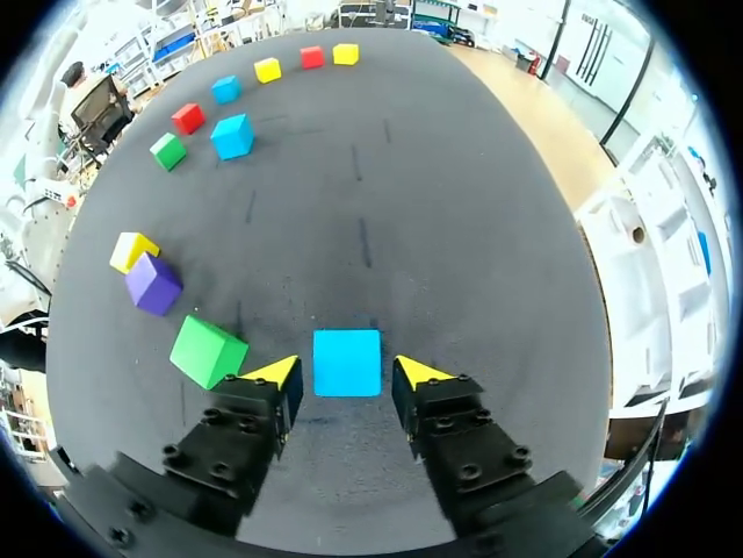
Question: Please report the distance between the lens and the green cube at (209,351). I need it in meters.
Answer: The camera is 0.102 meters from the green cube at (209,351).

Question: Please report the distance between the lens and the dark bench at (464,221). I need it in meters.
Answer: The camera is 0.164 meters from the dark bench at (464,221).

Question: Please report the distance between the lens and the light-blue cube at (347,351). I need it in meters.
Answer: The camera is 0.104 meters from the light-blue cube at (347,351).

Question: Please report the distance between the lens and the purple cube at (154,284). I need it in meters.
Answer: The camera is 0.119 meters from the purple cube at (154,284).

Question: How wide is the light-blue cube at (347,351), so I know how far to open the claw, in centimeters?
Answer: 3.0 centimeters, roughly.

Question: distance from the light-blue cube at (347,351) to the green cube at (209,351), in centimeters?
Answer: Straight line: 7.0 centimeters.

